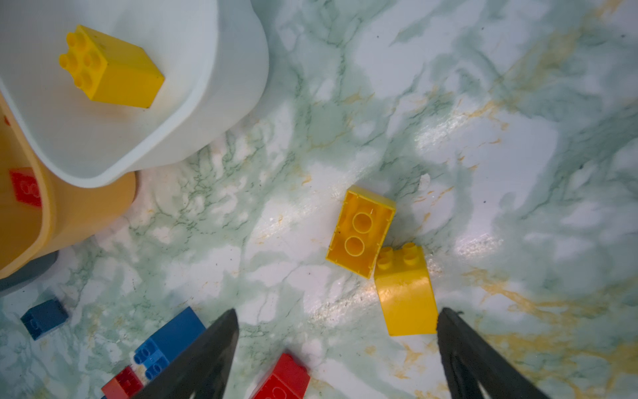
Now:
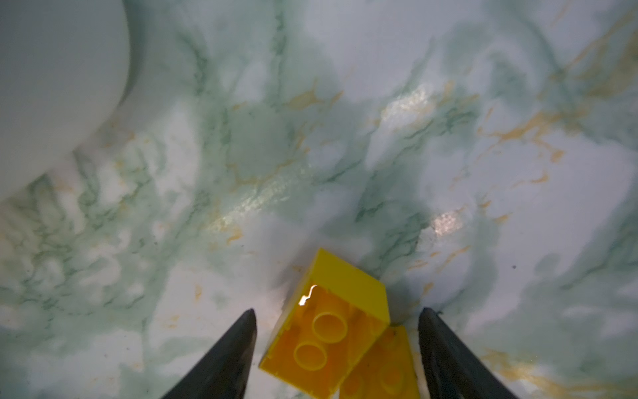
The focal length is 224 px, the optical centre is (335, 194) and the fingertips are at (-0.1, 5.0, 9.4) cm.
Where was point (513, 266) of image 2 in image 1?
[483, 201]
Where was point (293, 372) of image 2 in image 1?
[345, 259]
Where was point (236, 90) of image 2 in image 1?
[316, 94]
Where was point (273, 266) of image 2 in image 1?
[328, 200]
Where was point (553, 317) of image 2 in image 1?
[517, 240]
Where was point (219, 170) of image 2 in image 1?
[302, 139]
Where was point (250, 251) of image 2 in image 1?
[315, 190]
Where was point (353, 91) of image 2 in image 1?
[380, 92]
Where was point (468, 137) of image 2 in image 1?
[447, 116]
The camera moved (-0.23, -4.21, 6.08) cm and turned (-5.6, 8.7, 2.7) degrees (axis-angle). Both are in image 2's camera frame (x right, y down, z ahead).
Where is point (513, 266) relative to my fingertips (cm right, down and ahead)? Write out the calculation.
Match in image 1: (483, 201)
Lens distortion: small
Corrected for the turn = (483, 201) rotated by (5.6, -8.7, -2.7) degrees = (438, 174)
Shift in y = 174 − 266 = -92 px
Pixels from centre = 174 − 194 = -20 px
Depth = (focal length × move down − pixels from centre × move ahead) / shift = (224 × (-4.21) − (-20) × 6.08) / (-92) = (-943.04 − (-121.6)) / (-92) = -821.44 / (-92) = 8.9 cm
Right of the camera ≈ 7.0 cm
Down from the camera ≈ 2.7 cm
From the fingertips = (right, down, depth) − fingertips = (7.0, 2.7, 8.9) − (-0.1, 5.0, 9.4) = (7.1, -2.3, -0.5) cm
If I closed now, would that point be between the fingertips? no
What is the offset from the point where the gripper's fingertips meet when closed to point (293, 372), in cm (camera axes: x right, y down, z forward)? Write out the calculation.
Match in image 1: (345, 259)
Lens distortion: small
Corrected for the turn = (345, 259) rotated by (5.6, -8.7, -2.7) degrees = (314, 236)
Shift in y = 236 − 372 = -136 px
Pixels from centre = 236 − 194 = 42 px
Depth = (focal length × move down − pixels from centre × move ahead) / shift = (224 × (-4.21) − 42 × 6.08) / (-136) = (-943.04 − 255.36) / (-136) = -1198.4 / (-136) = 8.8 cm
Right of the camera ≈ -1.7 cm
Down from the camera ≈ 6.6 cm
From the fingertips = (right, down, depth) − fingertips = (-1.7, 6.6, 8.8) − (-0.1, 5.0, 9.4) = (-1.6, 1.6, -0.6) cm
If I closed now, would that point be between the fingertips? maybe
